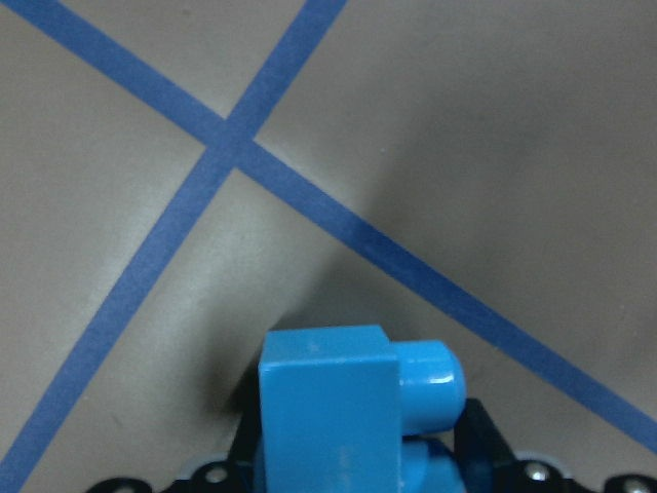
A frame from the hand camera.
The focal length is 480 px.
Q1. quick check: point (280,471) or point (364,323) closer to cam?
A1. point (280,471)

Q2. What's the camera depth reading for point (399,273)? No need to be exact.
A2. 6 inches

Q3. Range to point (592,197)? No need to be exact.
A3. 6 inches

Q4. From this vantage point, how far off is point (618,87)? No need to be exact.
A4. 6 inches

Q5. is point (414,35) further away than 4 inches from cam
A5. yes

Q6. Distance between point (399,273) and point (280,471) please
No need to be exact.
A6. 3 inches

